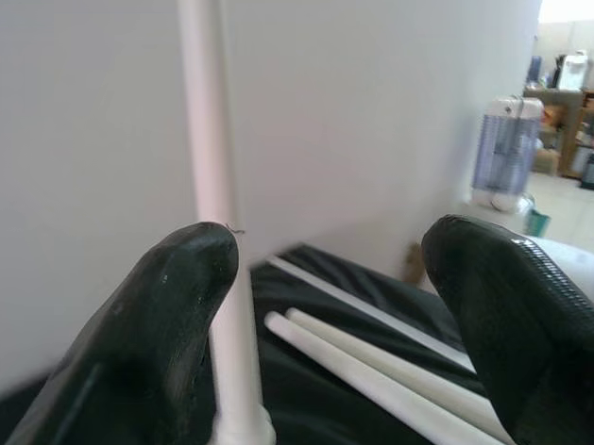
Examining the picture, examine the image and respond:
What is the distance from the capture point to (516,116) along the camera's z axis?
113.2 cm

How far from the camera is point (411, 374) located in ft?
1.428

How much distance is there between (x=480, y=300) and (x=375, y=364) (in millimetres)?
409

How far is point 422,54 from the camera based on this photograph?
83.1cm

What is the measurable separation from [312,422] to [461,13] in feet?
3.083

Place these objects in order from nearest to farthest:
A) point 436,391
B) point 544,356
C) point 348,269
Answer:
1. point 544,356
2. point 436,391
3. point 348,269

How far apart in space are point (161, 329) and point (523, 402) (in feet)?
0.206

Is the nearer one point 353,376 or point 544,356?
point 544,356

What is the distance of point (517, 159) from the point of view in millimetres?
1197

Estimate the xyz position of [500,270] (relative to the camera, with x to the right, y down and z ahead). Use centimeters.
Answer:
(3.8, 0.9, 7.2)

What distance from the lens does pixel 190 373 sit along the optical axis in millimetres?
75

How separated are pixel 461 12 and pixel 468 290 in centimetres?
102.0

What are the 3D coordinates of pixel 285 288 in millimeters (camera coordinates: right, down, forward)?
(-19, 107, 627)

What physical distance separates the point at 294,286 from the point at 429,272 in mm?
543

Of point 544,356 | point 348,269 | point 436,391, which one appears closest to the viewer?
point 544,356

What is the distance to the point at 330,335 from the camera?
505 mm

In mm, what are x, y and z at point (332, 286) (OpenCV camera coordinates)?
(60, 107, 647)

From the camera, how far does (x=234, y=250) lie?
0.328 feet

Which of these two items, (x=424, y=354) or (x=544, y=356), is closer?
(x=544, y=356)

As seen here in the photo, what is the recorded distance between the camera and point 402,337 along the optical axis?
52.2 cm

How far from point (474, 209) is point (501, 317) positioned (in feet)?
4.549

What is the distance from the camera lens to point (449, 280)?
0.089 m

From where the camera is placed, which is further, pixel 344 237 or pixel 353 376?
pixel 344 237
